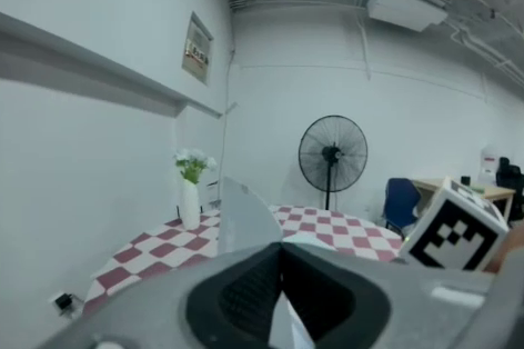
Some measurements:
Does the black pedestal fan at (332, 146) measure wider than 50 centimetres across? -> yes
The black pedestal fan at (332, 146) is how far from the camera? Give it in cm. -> approx. 160 centimetres
